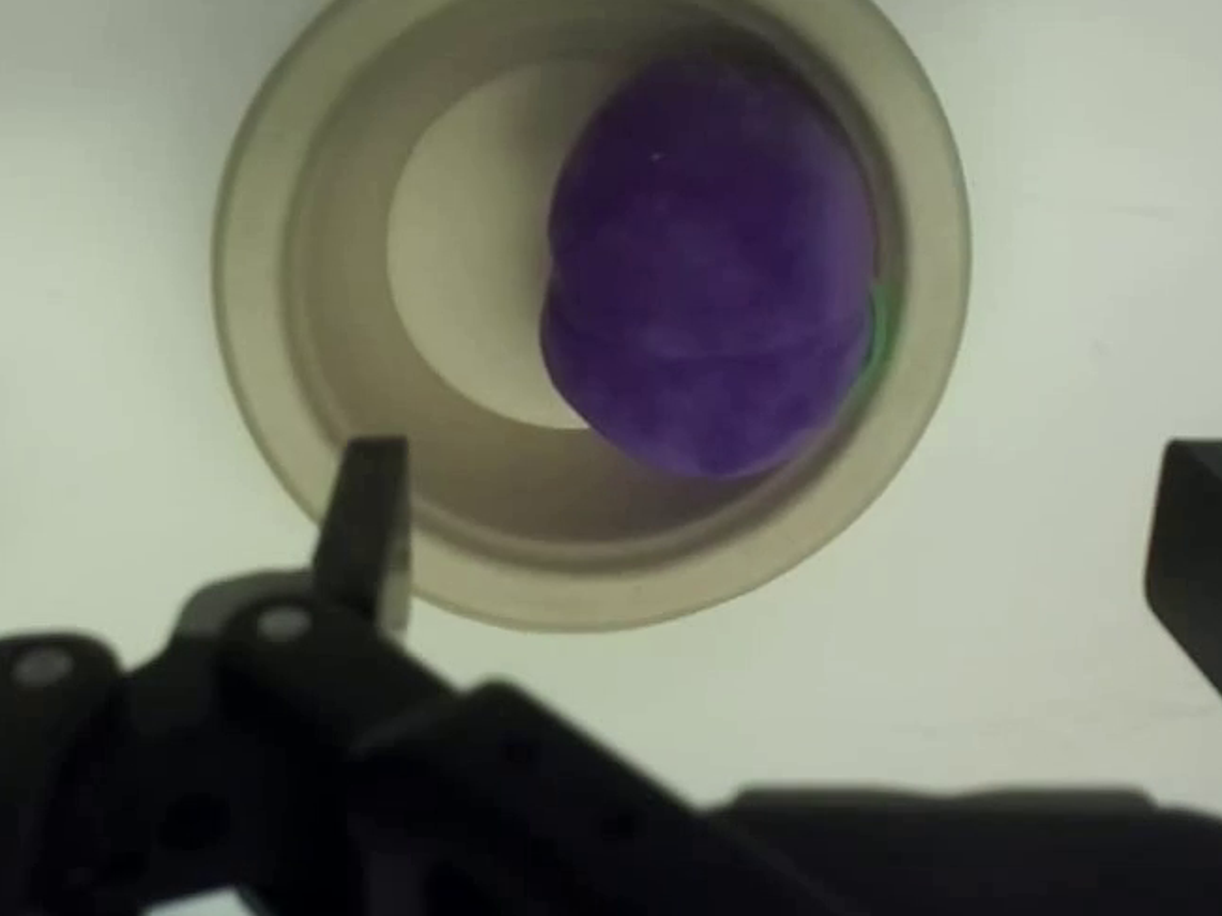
How broad is the purple plush toy?
1. 6.2 cm
2. 3.9 cm
3. 2.5 cm
-> 1
What's the distance from my viewpoint to the purple plush toy?
1. 25.7 cm
2. 5.8 cm
3. 12.2 cm
-> 1
distance from the purple plush toy at 710,214 to the bowl at 443,79?
1. 7.1 cm
2. 5.0 cm
-> 1
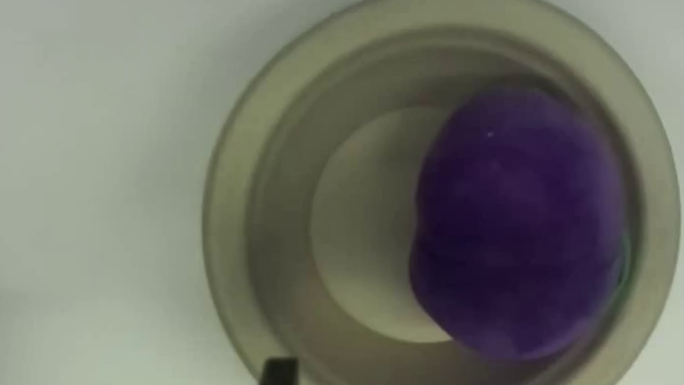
What's the distance from my viewpoint to the bowl?
1. 24.9 cm
2. 53.2 cm
3. 113.7 cm
-> 1
distance from the bowl at 343,108 to the purple plush toy at 516,263?
1. 8.1 cm
2. 4.1 cm
3. 31.7 cm
4. 16.1 cm
-> 1
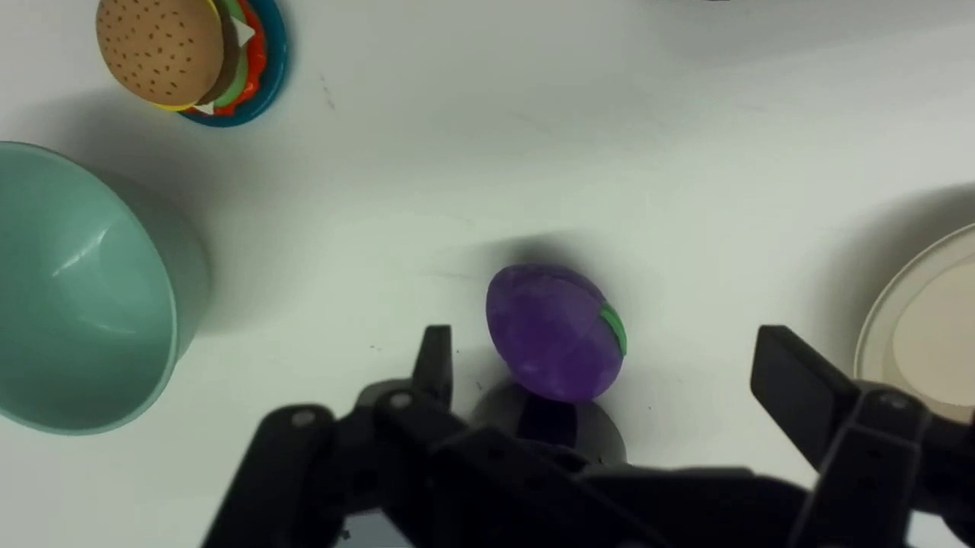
What's the distance from my viewpoint to the bowl at 103,271?
1. 38.2 cm
2. 55.2 cm
-> 1
distance from the purple plush toy at 553,320 to the bowl at 103,271?
1. 16.1 cm
2. 31.2 cm
-> 2
